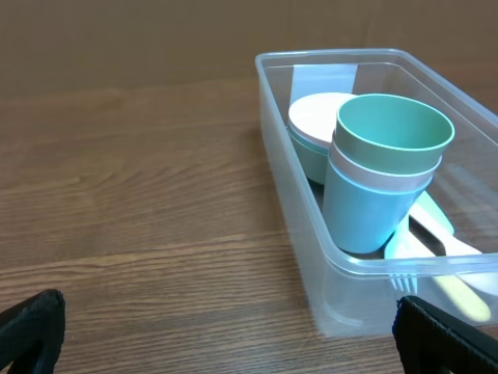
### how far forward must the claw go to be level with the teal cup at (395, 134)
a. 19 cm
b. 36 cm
a

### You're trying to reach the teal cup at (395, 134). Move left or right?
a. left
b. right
b

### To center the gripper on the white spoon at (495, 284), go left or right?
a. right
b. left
a

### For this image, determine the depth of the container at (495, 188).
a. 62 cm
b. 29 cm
b

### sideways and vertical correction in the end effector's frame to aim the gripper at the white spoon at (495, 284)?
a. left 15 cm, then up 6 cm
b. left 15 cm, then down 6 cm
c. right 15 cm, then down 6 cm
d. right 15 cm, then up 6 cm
c

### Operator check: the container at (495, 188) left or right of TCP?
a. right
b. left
a

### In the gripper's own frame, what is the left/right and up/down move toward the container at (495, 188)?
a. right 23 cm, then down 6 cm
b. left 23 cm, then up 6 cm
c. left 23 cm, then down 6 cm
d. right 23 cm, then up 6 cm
a

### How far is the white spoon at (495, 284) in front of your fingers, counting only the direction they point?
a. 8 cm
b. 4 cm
a

